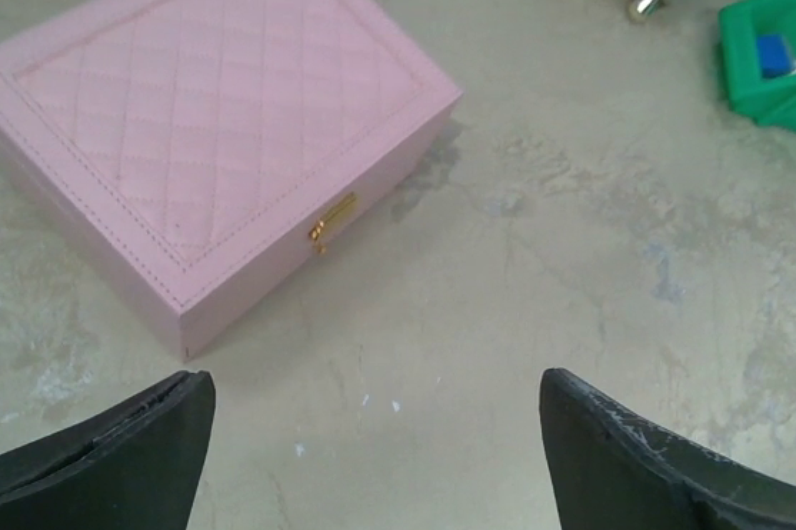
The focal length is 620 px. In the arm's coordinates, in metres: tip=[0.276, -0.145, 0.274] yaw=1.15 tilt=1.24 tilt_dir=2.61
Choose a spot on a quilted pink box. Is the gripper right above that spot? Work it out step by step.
Quilted pink box: pixel (209, 113)
Spot straight below the gripper: (264, 476)
Error right in the image ≈ -0.056 m
Error up in the image ≈ 0.180 m
Image right, in the arm's axes = (cos(yaw), sin(yaw)) = (cos(1.15), sin(1.15)) = (0.408, 0.913)
Image up, in the arm's axes = (-sin(yaw), cos(yaw)) = (-0.913, 0.408)
Move = error right × image right + error up × image up = -0.056 × (0.408, 0.913) + 0.180 × (-0.913, 0.408) = (-0.187, 0.022) m
New position = tip + move = (0.276, -0.145) + (-0.187, 0.022) = (0.089, -0.123) m
Distance to move = √((-0.187)² + 0.022²) = 0.188 m
Lined up (within 0.02 m)? 0.188 ≥ 0.02, so no
